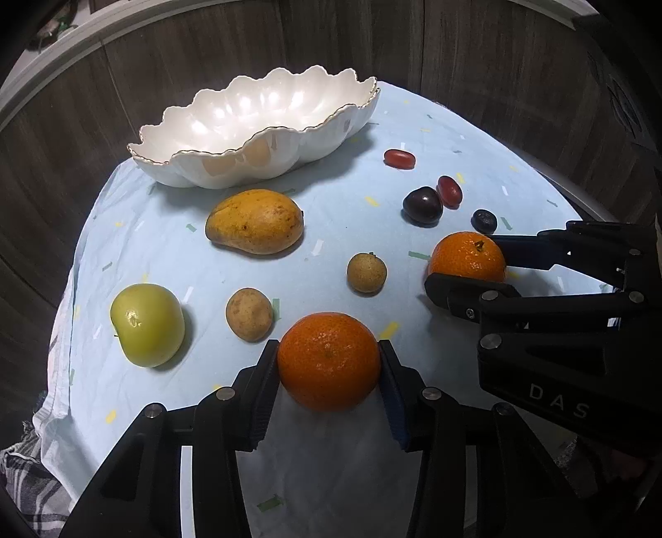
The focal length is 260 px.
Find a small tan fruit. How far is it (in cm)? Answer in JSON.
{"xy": [366, 271], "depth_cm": 13.6}
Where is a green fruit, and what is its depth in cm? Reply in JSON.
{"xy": [145, 313], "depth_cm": 10.5}
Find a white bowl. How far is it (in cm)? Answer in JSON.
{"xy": [244, 133], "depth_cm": 27.9}
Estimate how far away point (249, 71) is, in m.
0.45
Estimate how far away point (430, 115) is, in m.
0.29
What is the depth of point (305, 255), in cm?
16.6
